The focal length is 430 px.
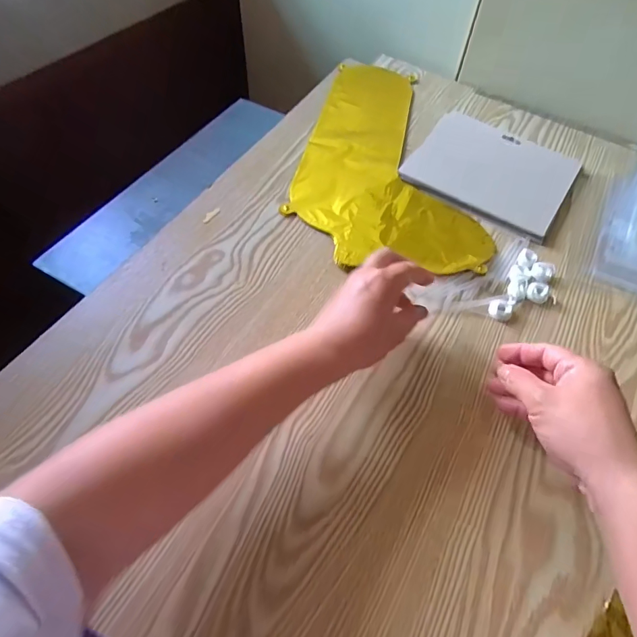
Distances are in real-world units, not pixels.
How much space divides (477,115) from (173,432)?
637mm

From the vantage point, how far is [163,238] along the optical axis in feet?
1.624

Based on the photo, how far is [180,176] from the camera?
59.1cm

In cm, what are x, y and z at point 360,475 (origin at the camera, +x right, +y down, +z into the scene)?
(3.5, 12.9, 35.5)

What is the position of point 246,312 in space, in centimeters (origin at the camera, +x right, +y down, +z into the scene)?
(-7.4, -0.6, 44.1)

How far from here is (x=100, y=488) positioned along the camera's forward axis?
22.8cm

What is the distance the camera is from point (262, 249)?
0.491m

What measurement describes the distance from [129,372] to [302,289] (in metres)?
0.187

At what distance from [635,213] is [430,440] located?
0.434m

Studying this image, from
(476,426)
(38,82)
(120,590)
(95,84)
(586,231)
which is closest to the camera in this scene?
(120,590)

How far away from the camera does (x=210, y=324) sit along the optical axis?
43.2cm

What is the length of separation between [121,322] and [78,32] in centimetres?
87.7

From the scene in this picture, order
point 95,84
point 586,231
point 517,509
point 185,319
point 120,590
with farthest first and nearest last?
point 95,84 → point 586,231 → point 185,319 → point 517,509 → point 120,590

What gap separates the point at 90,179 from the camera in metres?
0.995

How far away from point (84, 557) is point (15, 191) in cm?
86.3

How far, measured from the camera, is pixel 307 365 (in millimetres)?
301

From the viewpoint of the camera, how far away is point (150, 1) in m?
1.036

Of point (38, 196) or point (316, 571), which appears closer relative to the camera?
point (316, 571)

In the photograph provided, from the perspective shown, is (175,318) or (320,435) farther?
(175,318)

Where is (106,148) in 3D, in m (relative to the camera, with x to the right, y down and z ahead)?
(-0.490, -0.394, 0.997)

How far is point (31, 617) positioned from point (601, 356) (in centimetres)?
48.5

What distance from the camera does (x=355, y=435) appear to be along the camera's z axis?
0.374m

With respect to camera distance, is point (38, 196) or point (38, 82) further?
point (38, 196)
